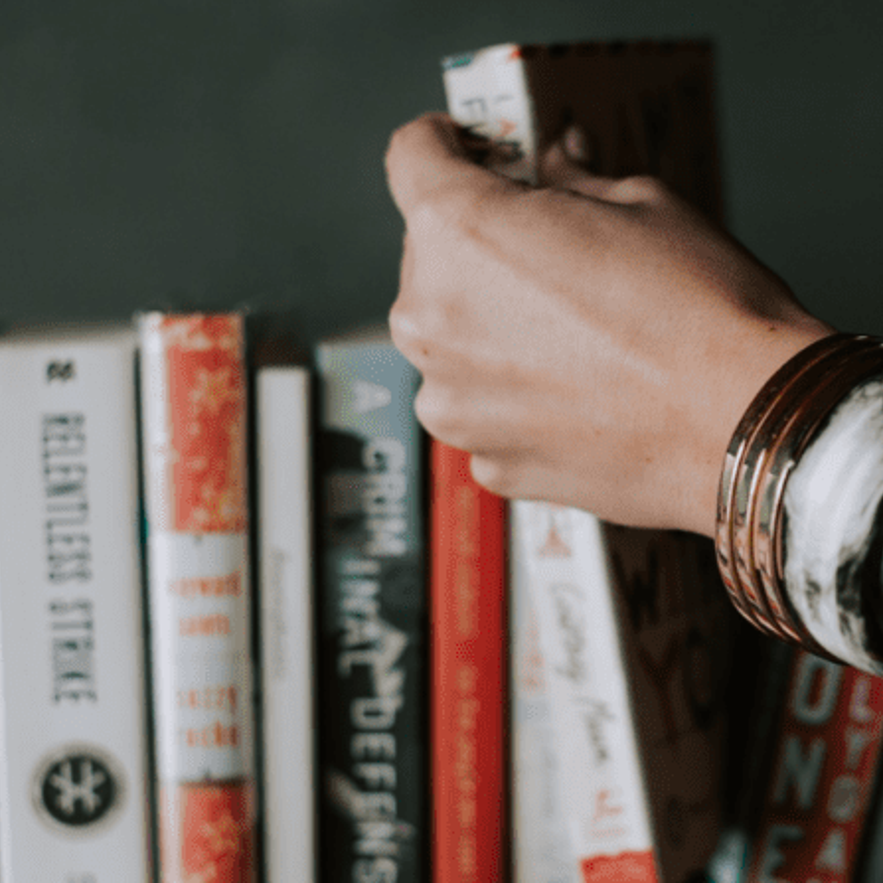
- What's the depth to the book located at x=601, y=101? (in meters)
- 0.364m
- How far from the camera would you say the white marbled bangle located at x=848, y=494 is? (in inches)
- 10.5in
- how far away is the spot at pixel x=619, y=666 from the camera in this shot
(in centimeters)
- 37.3cm
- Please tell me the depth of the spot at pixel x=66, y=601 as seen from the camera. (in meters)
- 0.389m
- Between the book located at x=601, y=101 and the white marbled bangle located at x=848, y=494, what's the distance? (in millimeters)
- 148mm
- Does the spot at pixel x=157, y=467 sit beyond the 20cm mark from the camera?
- yes
